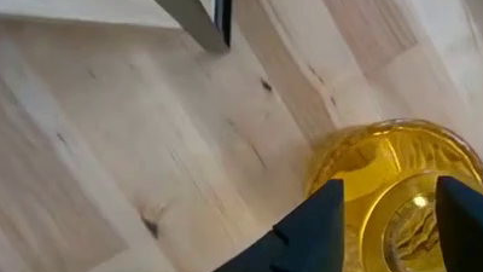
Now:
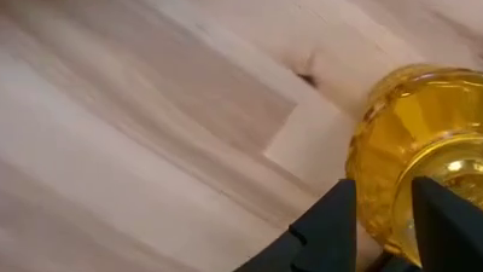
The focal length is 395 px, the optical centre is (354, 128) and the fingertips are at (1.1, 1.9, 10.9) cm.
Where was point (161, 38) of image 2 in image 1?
[11, 134]
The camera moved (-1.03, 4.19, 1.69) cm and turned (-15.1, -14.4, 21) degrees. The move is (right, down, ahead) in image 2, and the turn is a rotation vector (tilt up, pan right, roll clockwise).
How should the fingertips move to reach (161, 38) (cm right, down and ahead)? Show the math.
Match in image 1: (11, 134)
Lens distortion: small
Corrected for the turn = (11, 134) rotated by (15.1, 14.4, -21) degrees = (159, 126)
Shift in y = 126 − 38 = 88 px
Pixels from centre = 126 − 128 = -2 px
Depth = (focal length × move down − pixels from centre × move ahead) / shift = (395 × 4.19 − (-2) × 1.69) / 88 = (1655.05 − (-3.38)) / 88 = 1658.43 / 88 = 18.8 cm
Right of the camera = (x − centre x) × depth / focal length = (161 − 354) × 18.8 / 395 = -9.2 cm
Down from the camera = (y − centre y) × depth / focal length = (38 − 128) × 18.8 / 395 = -4.3 cm
From the fingertips = (right, down, depth) − fingertips = (-9.2, -4.3, 18.8) − (1.1, 1.9, 10.9) = (-10.3, -6.2, 7.9) cm
Between the fingers? no
